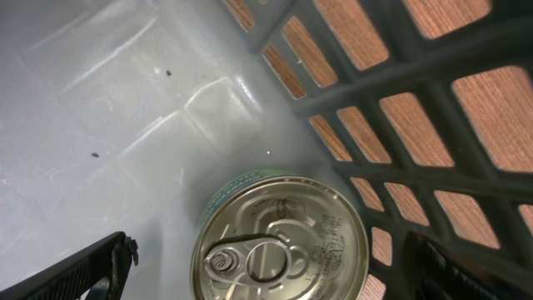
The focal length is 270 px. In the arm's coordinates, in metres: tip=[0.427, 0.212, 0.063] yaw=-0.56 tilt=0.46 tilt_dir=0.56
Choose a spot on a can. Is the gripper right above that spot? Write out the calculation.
Can: pixel (308, 241)
Where the gripper would land: (254, 229)
Error right in the image ≈ 0.024 m
Error up in the image ≈ -0.008 m
Image right, in the arm's axes = (cos(yaw), sin(yaw)) = (cos(-0.56), sin(-0.56)) = (0.847, -0.531)
Image up, in the arm's axes = (-sin(yaw), cos(yaw)) = (0.531, 0.847)
Move = error right * image right + error up * image up = 0.024 * (0.847, -0.531) + (-0.008) * (0.531, 0.847) = (0.016, -0.020) m
Target = tip + move = (0.427, 0.212) + (0.016, -0.020) = (0.443, 0.192) m
Distance to move = sqrt(0.016^2 + (-0.020)^2) = 0.026 m
Lined up (within 0.02 m)? 0.026 >= 0.02, so no
